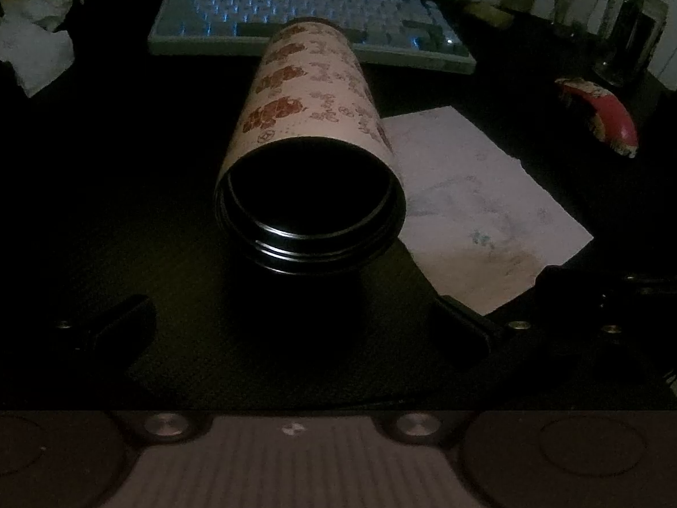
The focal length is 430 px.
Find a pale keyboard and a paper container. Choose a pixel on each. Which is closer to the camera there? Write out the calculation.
Pale keyboard: at (225, 19), depth: about 38.4 cm
Paper container: at (330, 218), depth: about 21.1 cm
Compare the depths: 21.1 < 38.4
Closer to the camera: paper container
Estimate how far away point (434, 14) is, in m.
0.46
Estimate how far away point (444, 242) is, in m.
0.25
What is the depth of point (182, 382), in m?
0.18
